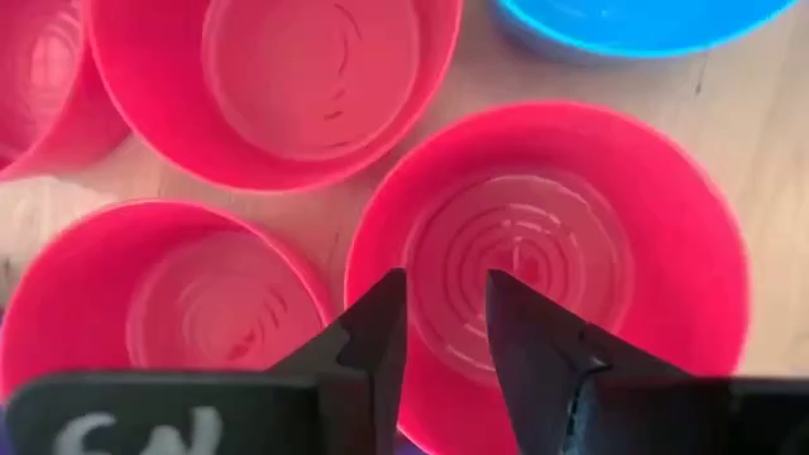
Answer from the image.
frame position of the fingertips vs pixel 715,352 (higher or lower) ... higher
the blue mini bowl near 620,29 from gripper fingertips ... 0.14 meters
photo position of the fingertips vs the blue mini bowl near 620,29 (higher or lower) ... lower
